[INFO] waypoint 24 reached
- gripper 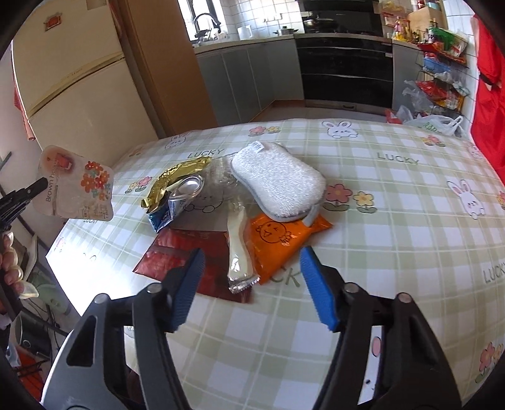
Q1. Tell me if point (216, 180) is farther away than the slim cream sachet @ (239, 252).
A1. Yes.

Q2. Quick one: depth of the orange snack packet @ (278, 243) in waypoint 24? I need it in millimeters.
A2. 210 mm.

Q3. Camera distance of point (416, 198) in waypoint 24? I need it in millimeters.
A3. 213 mm.

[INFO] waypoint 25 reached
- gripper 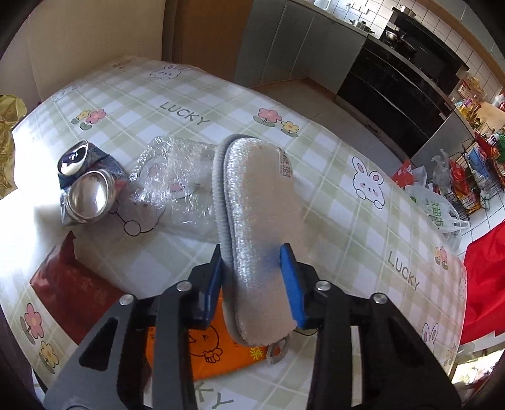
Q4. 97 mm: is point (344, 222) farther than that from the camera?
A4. Yes.

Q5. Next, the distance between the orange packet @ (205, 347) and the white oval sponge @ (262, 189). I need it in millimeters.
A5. 126 mm.

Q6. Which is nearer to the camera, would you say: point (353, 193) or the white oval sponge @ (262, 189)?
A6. The white oval sponge @ (262, 189).

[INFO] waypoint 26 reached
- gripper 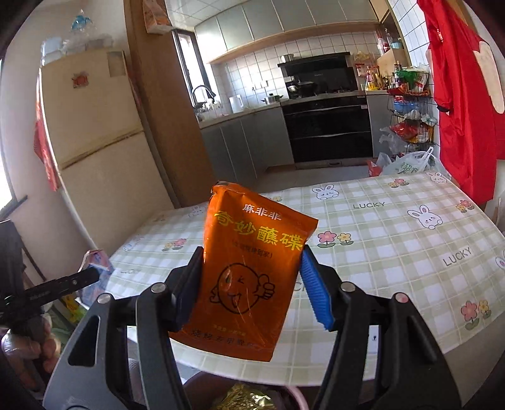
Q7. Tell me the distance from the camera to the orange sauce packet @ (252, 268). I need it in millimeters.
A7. 106 mm.

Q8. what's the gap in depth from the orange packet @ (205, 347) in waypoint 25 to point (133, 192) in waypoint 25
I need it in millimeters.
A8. 42 mm.

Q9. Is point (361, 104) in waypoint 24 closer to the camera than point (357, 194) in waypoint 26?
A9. No.

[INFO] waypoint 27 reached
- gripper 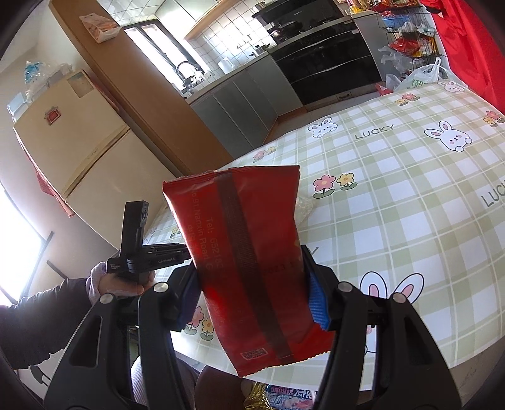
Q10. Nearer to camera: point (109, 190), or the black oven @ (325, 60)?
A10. Point (109, 190).

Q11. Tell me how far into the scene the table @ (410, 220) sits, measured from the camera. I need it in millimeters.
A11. 176 mm.

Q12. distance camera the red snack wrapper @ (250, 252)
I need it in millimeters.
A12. 100 mm.

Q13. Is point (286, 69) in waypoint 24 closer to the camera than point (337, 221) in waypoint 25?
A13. No.

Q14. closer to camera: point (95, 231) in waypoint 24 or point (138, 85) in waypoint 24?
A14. Point (95, 231) in waypoint 24.

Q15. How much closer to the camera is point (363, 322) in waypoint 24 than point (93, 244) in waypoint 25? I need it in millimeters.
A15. 88 mm.

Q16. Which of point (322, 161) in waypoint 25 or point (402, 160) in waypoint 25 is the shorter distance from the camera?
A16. Point (322, 161) in waypoint 25.

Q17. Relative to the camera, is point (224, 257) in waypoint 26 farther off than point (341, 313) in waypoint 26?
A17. Yes.

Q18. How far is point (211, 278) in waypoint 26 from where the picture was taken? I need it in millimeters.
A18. 97 mm.

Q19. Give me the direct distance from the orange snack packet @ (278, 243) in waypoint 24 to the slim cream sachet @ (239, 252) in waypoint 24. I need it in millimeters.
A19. 45 mm.

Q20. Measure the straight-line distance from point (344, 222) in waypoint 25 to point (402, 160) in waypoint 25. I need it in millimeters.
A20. 1731 mm.

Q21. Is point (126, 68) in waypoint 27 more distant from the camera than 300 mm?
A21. Yes.

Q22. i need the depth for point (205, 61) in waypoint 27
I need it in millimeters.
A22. 2069 mm.

